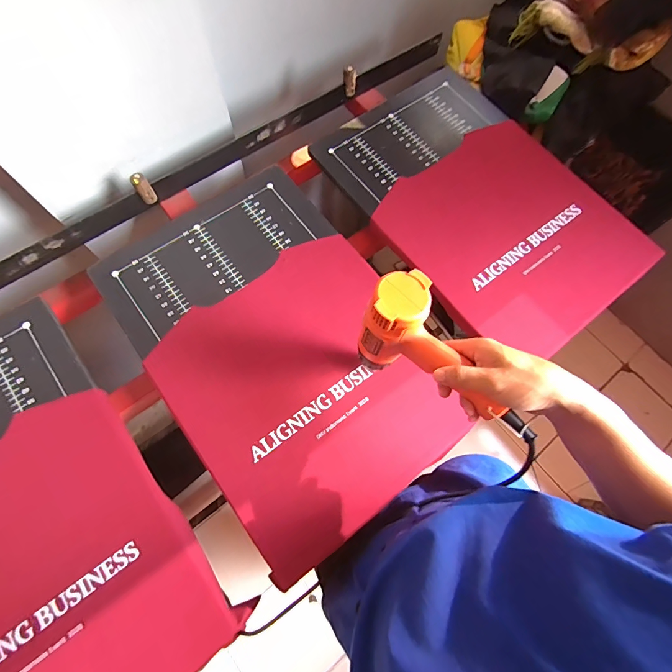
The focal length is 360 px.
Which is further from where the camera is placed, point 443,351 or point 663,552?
point 443,351

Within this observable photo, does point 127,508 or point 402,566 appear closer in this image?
point 402,566

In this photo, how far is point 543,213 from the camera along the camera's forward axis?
2.374ft

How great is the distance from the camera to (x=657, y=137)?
1.085 meters

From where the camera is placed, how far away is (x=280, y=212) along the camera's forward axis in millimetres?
683

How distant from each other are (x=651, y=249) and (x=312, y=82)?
0.799 meters

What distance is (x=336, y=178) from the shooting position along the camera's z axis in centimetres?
72.7

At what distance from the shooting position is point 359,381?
582 millimetres

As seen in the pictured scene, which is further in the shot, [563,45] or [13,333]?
[563,45]

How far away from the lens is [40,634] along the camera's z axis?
18.47 inches

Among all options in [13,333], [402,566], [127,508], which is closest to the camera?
[402,566]

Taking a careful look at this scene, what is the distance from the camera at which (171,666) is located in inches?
18.14

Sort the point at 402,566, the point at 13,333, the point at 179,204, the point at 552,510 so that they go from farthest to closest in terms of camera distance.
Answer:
the point at 179,204
the point at 13,333
the point at 402,566
the point at 552,510

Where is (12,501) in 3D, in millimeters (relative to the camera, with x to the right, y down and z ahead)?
(-444, 227, 498)

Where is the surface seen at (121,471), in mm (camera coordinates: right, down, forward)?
(-309, 195, 521)

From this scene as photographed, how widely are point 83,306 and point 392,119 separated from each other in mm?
741

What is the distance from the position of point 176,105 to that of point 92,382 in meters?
0.505

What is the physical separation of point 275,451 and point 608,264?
27.46 inches

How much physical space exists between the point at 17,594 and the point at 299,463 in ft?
1.301

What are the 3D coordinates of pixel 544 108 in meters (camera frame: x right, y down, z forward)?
(0.465, -0.506, 0.808)

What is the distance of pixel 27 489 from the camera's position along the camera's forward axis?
0.505 m

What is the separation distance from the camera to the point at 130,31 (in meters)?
0.552

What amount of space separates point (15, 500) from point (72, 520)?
0.080m
